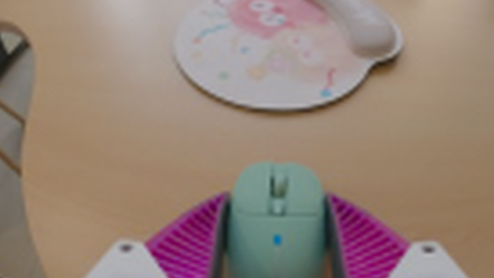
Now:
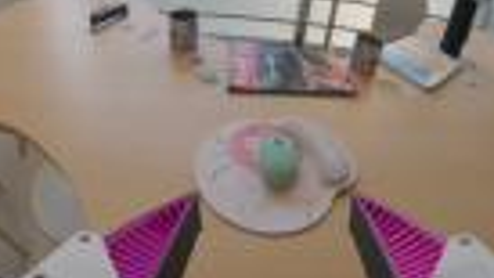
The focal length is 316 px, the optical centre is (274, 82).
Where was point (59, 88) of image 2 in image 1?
out of view
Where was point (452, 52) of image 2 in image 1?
out of view
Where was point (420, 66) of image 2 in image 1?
out of view
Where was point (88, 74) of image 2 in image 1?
out of view
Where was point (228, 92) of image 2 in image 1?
out of view
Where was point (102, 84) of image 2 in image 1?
out of view
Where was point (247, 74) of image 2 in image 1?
out of view
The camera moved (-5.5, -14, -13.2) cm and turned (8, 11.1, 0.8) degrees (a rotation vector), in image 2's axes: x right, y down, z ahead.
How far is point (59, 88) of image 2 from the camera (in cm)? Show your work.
Same point in image 1: out of view, so can't triangulate
Estimated depth ~ 55.9 cm
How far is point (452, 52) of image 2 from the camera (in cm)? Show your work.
Same point in image 1: out of view, so can't triangulate
Estimated depth ~ 93.2 cm
